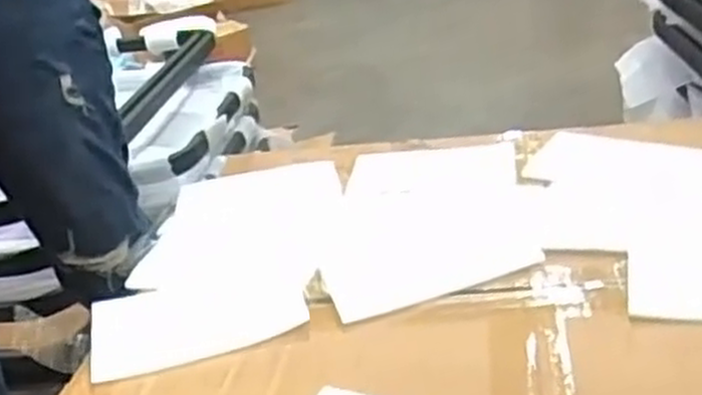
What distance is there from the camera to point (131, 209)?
37.81 inches

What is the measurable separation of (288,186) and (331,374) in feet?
0.892

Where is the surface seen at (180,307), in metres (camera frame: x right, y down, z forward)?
(-0.121, 0.078, 0.568)

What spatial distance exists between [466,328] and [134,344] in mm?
221

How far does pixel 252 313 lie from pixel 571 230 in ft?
0.788

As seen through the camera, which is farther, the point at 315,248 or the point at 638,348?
the point at 315,248

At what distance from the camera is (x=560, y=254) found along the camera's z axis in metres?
0.556

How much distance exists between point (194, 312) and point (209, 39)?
1.545m

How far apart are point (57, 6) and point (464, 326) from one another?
1.834 ft

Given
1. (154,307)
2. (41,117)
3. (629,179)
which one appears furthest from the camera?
(41,117)

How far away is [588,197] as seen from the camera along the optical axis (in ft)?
2.046

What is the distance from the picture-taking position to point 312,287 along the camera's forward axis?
0.566 metres

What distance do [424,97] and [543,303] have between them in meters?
2.155

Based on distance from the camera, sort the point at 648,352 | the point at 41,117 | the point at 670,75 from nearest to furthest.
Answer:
1. the point at 648,352
2. the point at 41,117
3. the point at 670,75

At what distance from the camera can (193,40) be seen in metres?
1.983

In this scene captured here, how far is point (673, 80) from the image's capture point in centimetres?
137.2

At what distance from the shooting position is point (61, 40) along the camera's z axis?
83.2cm

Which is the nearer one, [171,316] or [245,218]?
[171,316]

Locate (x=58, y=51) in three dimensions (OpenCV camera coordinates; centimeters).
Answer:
(-30.4, -15.1, 83.3)

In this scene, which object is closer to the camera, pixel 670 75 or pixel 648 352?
pixel 648 352

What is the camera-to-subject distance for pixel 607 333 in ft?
1.553

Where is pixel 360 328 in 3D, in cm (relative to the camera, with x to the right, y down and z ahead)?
(0.6, 8.5, 52.3)

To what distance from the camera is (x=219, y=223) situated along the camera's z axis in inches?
26.74
